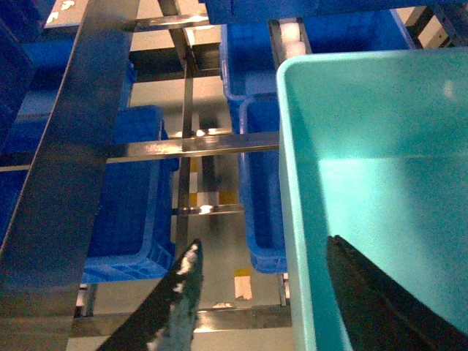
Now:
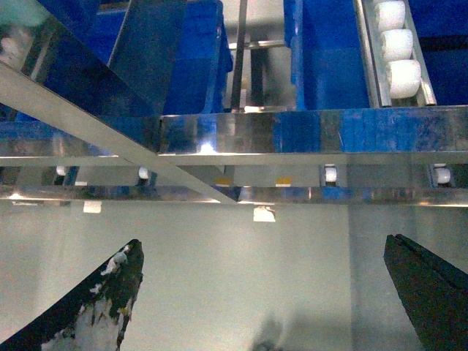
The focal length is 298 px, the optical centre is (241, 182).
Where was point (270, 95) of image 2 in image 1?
[223, 177]
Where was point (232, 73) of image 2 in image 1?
[178, 171]
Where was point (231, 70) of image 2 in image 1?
[177, 169]
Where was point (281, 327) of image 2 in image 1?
out of view
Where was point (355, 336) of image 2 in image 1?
out of view
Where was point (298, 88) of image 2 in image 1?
[249, 210]
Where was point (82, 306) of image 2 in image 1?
on the gripper
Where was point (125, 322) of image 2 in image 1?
on the gripper
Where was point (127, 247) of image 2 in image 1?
on the gripper
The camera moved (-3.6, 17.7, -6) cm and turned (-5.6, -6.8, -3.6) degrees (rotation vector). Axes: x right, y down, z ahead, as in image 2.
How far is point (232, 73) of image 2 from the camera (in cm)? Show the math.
Match in image 1: (178, 171)
Lens distortion: small
With the camera's turn undone = (178, 171) rotated by (5.6, 6.8, 3.6) degrees = (216, 139)
Shift in y = 139 - 73 = 66 px
Pixels from centre = 139 - 182 = -43 px
Depth = (focal length * move down - pixels from centre * move ahead) / shift = (298 * 17.7 - (-43) * (-6)) / 66 = (5274.6 - 258) / 66 = 5016.6 / 66 = 76.0 cm
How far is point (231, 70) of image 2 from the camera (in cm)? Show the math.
Match in image 1: (177, 169)
Lens distortion: small
With the camera's turn undone = (177, 169) rotated by (5.6, 6.8, 3.6) degrees = (215, 137)
Shift in y = 137 - 70 = 67 px
Pixels from centre = 137 - 182 = -45 px
Depth = (focal length * move down - pixels from centre * move ahead) / shift = (298 * 17.7 - (-45) * (-6)) / 67 = (5274.6 - 270) / 67 = 5004.6 / 67 = 74.7 cm
